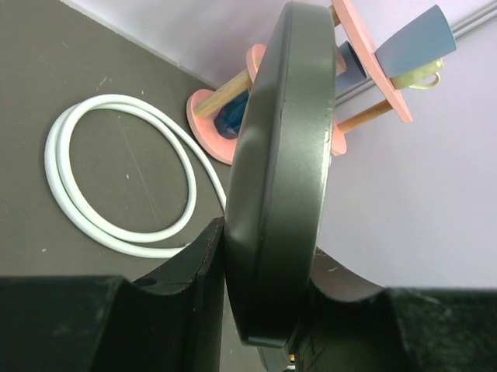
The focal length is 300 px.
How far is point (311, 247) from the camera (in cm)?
7.8
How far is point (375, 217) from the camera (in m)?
0.849
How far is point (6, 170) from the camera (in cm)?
34.2
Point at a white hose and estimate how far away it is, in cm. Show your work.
Position in the image: (112, 236)
Opposite edges: (66, 110), (180, 230)
Apparent size = √((180 − 66)² + (230 − 110)²) = 166 px
Real size ≈ 23.8 cm
Depth = focal length × real size / apparent size = 300 × 23.8 / 166 = 43.0 cm
